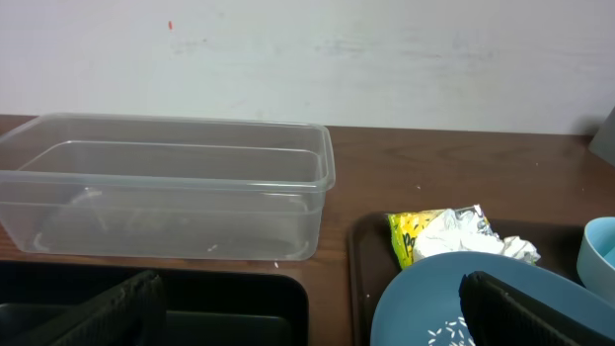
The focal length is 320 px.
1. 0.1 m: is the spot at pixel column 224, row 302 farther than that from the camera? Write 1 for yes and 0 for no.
1
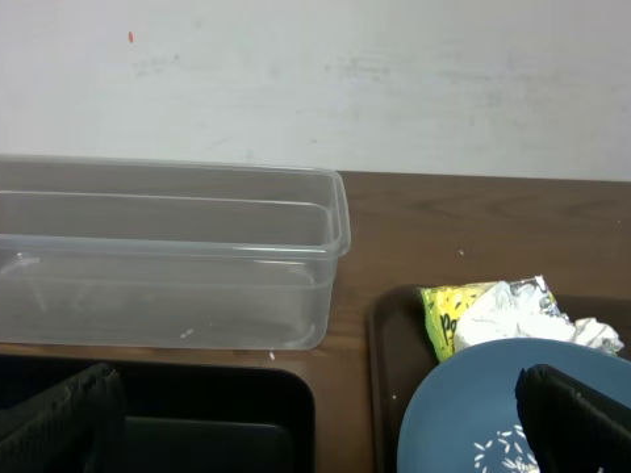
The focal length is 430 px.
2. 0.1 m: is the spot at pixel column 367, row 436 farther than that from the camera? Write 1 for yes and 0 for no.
1
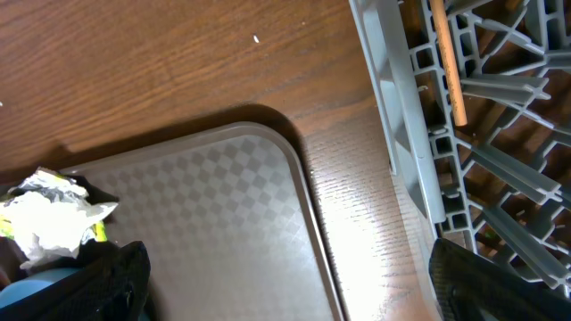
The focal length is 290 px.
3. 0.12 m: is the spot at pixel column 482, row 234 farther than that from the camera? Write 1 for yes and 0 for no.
1
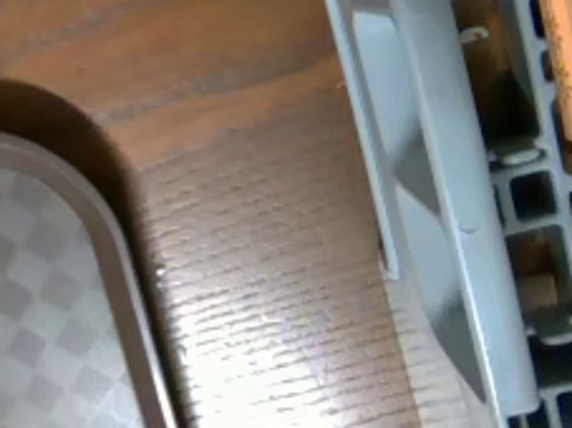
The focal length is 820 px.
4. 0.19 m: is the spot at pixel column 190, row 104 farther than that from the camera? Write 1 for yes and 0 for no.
1
